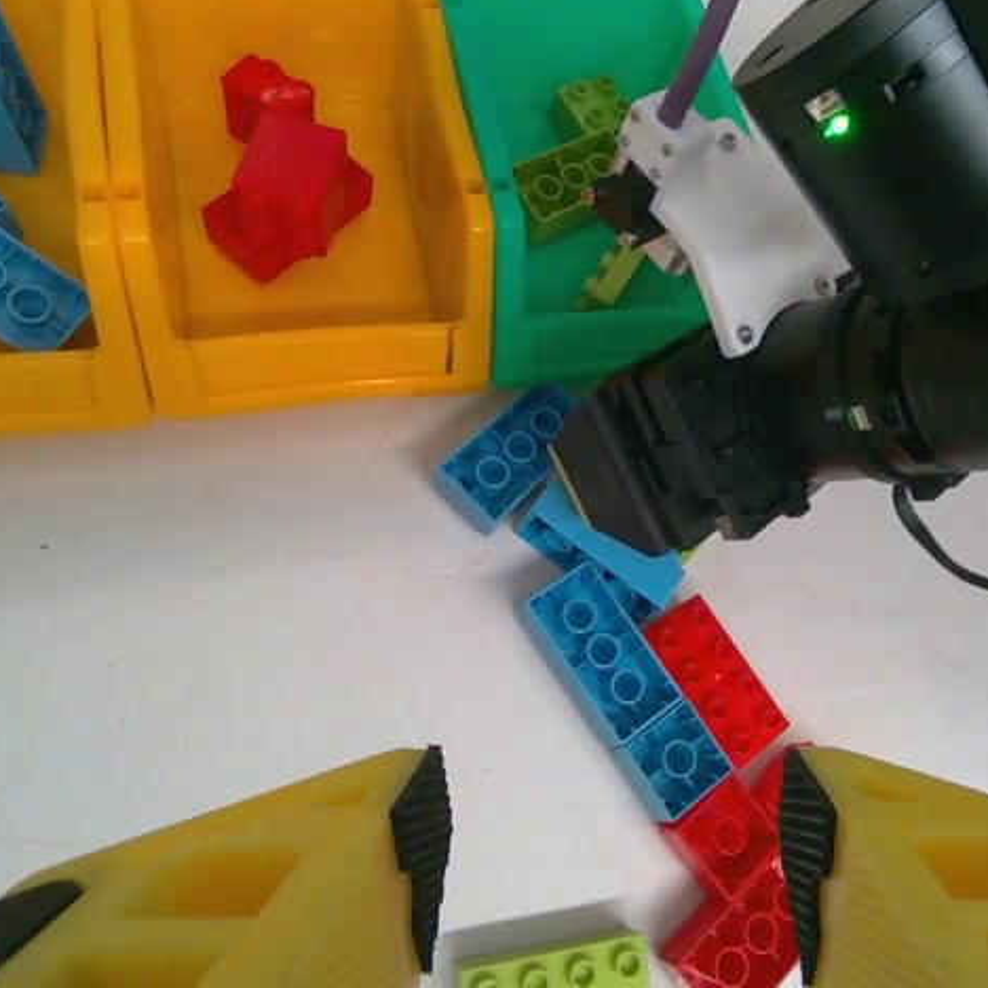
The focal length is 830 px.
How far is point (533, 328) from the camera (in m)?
0.323
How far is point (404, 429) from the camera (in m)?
0.344
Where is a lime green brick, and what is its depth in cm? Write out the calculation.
Location: (590, 106)
Edges: (552, 113), (625, 100)
Apparent size = √((625 - 552)² + (113 - 100)²) = 74 px
True size ≈ 3.7 cm
Distance = focal length × true size / apparent size = 830 × 3.7 / 74 = 41.5 cm
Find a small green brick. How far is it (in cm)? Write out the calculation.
Location: (552, 180)
Edges: (557, 149), (588, 223)
Apparent size = √((588 - 557)² + (223 - 149)²) = 80 px
True size ≈ 3.6 cm
Distance = focal length × true size / apparent size = 830 × 3.6 / 80 = 37.4 cm
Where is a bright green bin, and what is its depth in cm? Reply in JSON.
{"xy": [528, 36], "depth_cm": 37.6}
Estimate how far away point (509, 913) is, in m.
0.292
